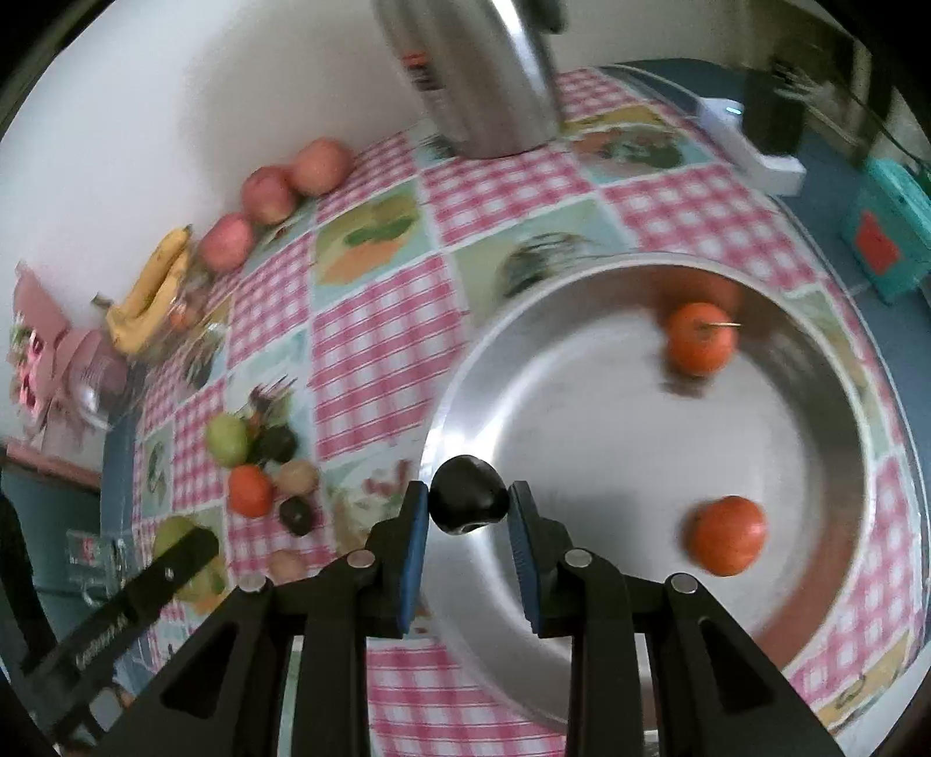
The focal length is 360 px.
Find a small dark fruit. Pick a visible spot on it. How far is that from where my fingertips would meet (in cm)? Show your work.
Where the fingertips would meet: at (467, 498), depth ≈ 12.9 cm
Small dark fruit: at (467, 501), depth ≈ 11.3 cm
Ahead = object depth - fingertip depth = 11.3 - 12.9 = -1.6 cm
Right of the fingertips ≈ 0.0 cm
Down from the fingertips ≈ -0.3 cm
Distance = √(ahead² + right² + down²) = √((-1.6)² + 0.0² + (-0.3)²) = 1.6 cm
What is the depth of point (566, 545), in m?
0.085
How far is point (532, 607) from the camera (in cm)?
7.2
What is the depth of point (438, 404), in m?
0.167
